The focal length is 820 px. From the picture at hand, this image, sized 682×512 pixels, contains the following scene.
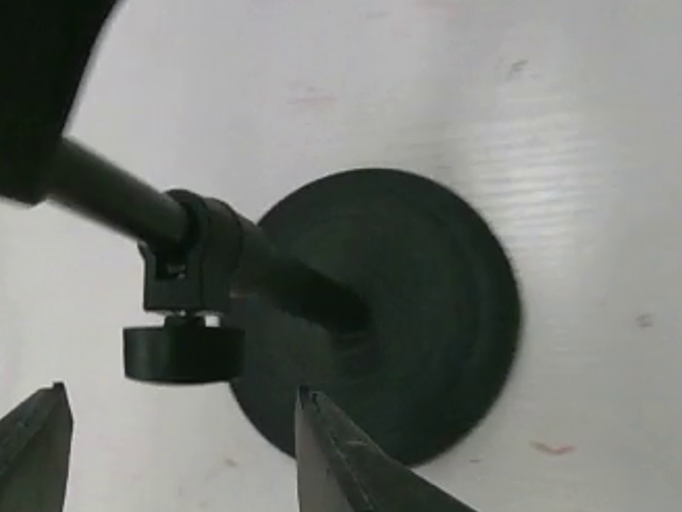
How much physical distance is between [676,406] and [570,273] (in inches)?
2.18

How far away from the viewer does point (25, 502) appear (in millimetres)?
108

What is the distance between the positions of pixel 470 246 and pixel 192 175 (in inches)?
5.22

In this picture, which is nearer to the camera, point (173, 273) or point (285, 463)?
point (173, 273)

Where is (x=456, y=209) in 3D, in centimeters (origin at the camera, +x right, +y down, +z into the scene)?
(4.1, -1.7, 31.3)

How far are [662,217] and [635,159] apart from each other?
0.076ft

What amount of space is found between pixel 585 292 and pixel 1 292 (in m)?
0.268

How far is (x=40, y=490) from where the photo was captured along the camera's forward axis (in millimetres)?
117

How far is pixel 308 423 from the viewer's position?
129mm

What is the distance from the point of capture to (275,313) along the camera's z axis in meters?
0.322

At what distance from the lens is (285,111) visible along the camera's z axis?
0.358 metres

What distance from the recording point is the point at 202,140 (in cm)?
36.9

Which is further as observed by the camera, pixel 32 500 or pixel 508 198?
pixel 508 198

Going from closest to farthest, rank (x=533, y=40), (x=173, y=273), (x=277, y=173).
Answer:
(x=173, y=273)
(x=533, y=40)
(x=277, y=173)

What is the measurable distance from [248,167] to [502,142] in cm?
10.6

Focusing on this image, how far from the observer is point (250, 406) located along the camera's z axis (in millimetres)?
316

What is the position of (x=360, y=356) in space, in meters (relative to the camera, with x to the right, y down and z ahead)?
(0.007, 0.038, 0.304)

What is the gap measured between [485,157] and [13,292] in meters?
0.229

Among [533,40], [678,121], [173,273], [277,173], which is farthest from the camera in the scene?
[277,173]

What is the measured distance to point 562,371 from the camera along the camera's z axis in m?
0.290

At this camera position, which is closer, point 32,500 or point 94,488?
point 32,500

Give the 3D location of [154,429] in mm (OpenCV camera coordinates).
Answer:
(-79, 74, 335)

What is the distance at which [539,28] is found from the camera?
330 mm
